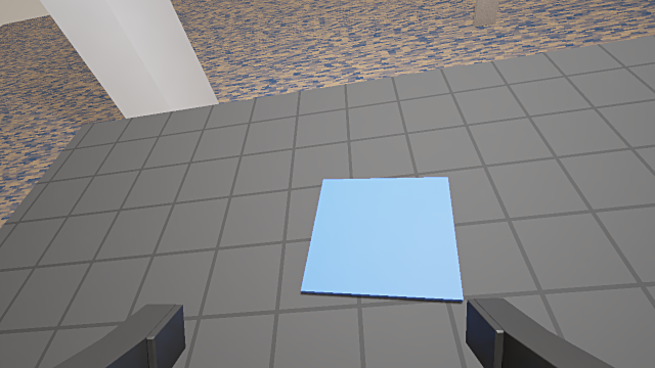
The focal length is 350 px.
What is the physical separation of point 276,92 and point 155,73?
2.615 ft

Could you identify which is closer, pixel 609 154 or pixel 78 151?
pixel 609 154

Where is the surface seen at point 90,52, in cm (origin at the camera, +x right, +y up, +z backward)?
(-92.3, 51.2, -134.7)

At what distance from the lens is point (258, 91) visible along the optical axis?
2172mm

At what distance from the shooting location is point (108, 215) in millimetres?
242

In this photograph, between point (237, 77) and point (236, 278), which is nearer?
point (236, 278)

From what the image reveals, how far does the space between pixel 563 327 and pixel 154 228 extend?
229 millimetres

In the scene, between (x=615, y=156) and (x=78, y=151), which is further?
(x=78, y=151)

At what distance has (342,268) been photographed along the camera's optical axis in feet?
0.59

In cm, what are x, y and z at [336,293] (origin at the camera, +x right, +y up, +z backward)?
(0.4, -5.4, -17.1)

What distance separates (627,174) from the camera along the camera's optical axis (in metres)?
0.19

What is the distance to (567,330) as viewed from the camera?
0.14 m

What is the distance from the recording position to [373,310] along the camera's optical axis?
0.537 feet

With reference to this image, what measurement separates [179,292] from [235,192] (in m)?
0.07

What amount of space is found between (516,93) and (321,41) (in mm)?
2453

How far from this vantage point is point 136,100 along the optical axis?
150.5cm

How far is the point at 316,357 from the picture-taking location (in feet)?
0.50
